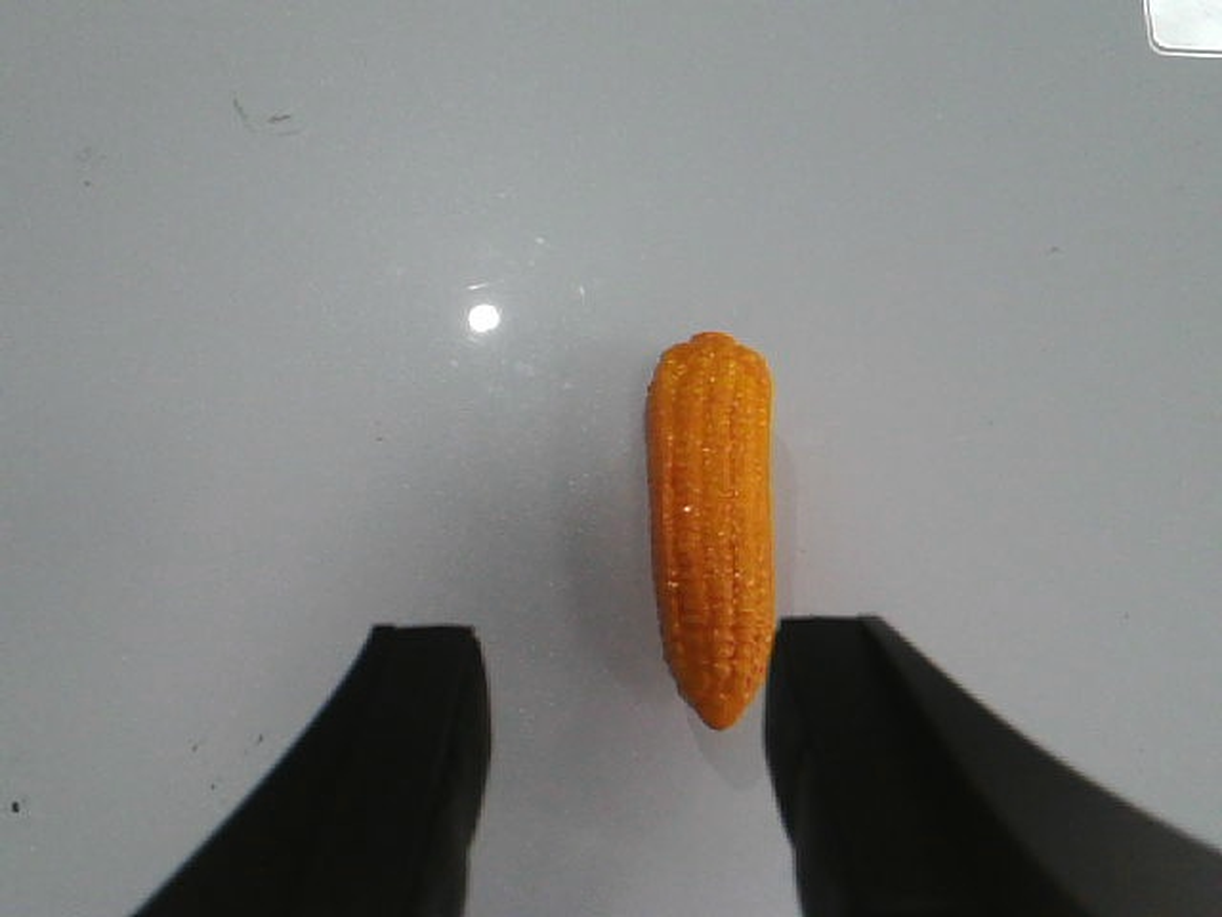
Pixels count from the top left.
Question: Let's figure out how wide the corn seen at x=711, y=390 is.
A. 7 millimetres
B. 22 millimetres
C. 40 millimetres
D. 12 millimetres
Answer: C

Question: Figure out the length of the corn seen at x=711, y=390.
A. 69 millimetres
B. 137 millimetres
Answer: B

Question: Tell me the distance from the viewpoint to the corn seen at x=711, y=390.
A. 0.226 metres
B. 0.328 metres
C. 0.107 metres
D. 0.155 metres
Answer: B

